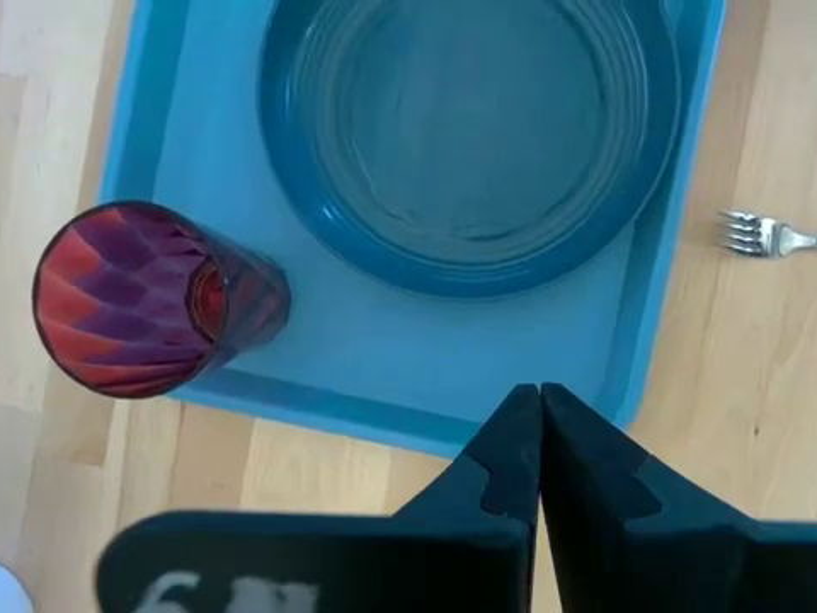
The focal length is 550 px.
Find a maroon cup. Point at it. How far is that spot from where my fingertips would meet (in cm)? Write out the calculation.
Where the fingertips would meet: pixel (536, 408), depth ≈ 11.0 cm
Maroon cup: pixel (130, 298), depth ≈ 29.2 cm
Forward = object depth - fingertip depth = 29.2 - 11.0 = 18.2 cm
Right of the fingertips ≈ -19.9 cm
Down from the fingertips ≈ -2.6 cm
Total distance = √(forward² + right² + down²) = √(18.2² + (-19.9)² + (-2.6)²) = 27.1 cm
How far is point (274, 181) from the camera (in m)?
0.358
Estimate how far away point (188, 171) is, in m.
0.358
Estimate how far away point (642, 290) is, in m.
0.346
